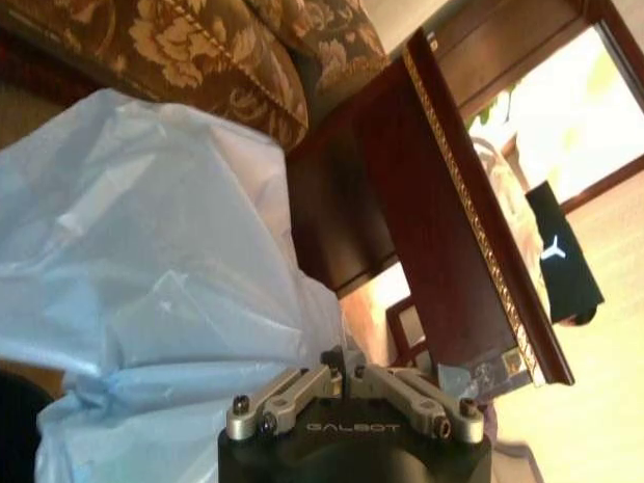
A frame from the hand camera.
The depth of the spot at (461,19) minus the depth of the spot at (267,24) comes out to 4.2 feet.
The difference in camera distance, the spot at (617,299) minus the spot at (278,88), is 3.7 feet.
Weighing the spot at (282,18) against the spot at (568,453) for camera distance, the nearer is the spot at (282,18).
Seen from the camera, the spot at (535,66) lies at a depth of 8.0 feet.
